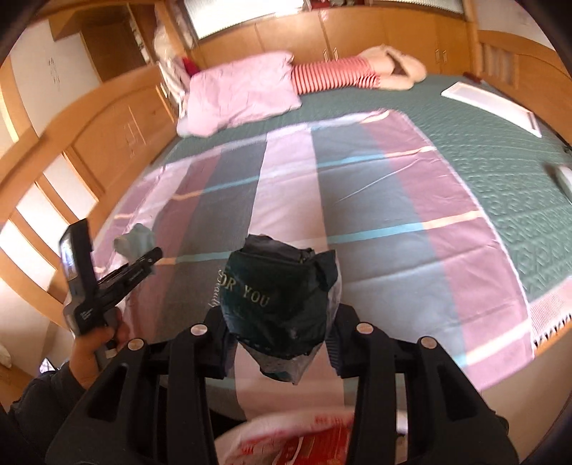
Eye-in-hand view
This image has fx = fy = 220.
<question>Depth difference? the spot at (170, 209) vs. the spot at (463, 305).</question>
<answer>I'd say 31.8 cm.</answer>
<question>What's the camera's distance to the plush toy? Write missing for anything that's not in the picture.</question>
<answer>That's 70.2 cm.</answer>
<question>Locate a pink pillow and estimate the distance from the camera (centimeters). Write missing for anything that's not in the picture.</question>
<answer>(240, 93), 76.8 cm</answer>
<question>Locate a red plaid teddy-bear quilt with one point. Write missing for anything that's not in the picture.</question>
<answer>missing</answer>
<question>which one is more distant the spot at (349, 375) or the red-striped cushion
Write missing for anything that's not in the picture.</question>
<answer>The red-striped cushion is more distant.</answer>
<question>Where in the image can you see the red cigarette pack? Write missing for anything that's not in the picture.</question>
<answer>missing</answer>
